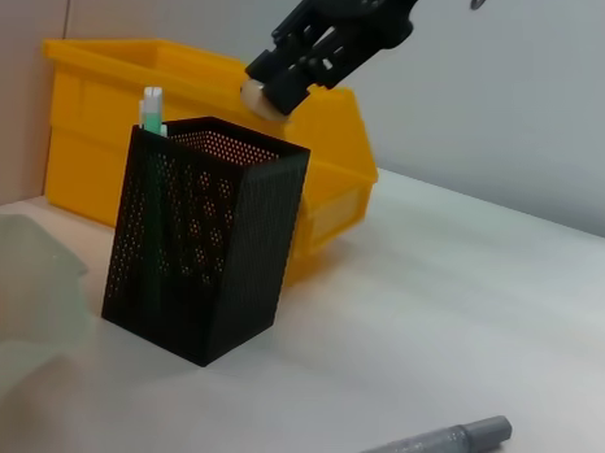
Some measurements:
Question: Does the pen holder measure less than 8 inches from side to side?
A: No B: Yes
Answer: B

